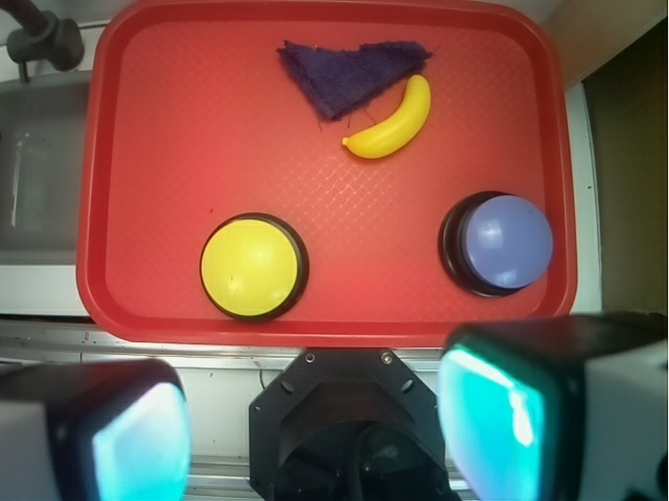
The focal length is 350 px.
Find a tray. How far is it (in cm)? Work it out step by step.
Pixel: (203, 135)
Edges: (84, 173), (570, 173)
Span in the image = 570 - 84 = 486 px
Physical span ≈ 39.6 cm
Depth = focal length · physical span / span in the image = 350 · 39.6 / 486 = 28.5 cm
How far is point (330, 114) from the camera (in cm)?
28.0
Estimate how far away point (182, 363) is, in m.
0.28
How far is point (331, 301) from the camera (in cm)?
27.8
